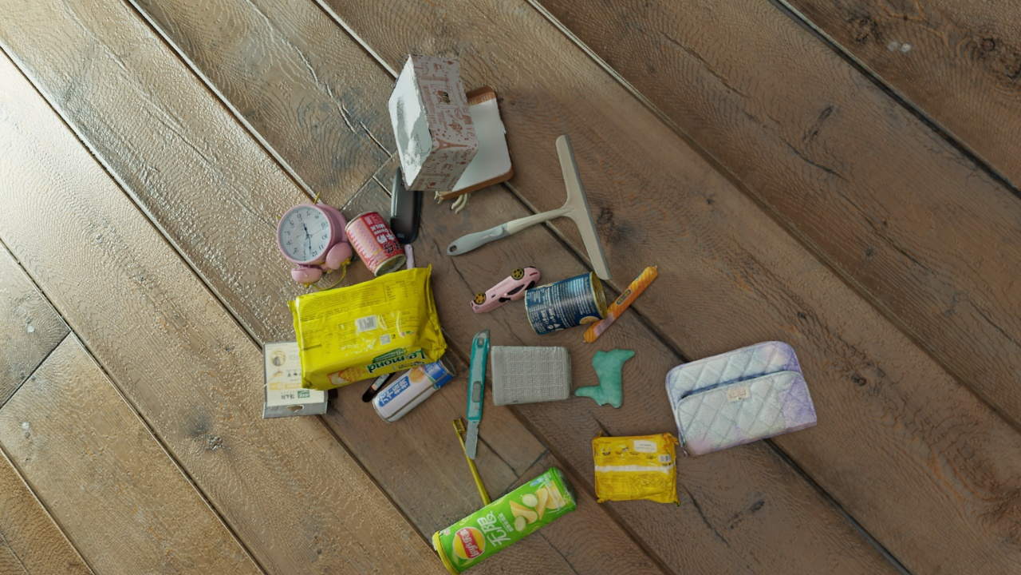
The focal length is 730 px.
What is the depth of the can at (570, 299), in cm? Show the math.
Endpoints: (526, 314), (604, 293)
Actual size ≈ 12.3 cm
Size in pixels = √((604 - 526)² + (314 - 293)²) = 81 px
Distance = focal length · actual size / size in pixels = 730 · 12.3 / 81 = 110.9 cm
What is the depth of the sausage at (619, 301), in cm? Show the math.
Endpoints: (656, 267), (585, 341)
Actual size ≈ 15.9 cm
Size in pixels = √((656 - 585)² + (341 - 267)²) = 103 px
Distance = focal length · actual size / size in pixels = 730 · 15.9 / 103 = 112.7 cm
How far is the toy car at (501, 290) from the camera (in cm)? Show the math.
Endpoints: (475, 312), (538, 270)
Actual size ≈ 12.1 cm
Size in pixels = √((538 - 475)² + (312 - 270)²) = 76 px
Distance = focal length · actual size / size in pixels = 730 · 12.1 / 76 = 116.2 cm
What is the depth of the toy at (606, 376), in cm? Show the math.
Endpoints: (614, 349), (600, 405)
Actual size ≈ 9.0 cm
Size in pixels = √((614 - 600)² + (405 - 349)²) = 58 px
Distance = focal length · actual size / size in pixels = 730 · 9.0 / 58 = 113.3 cm
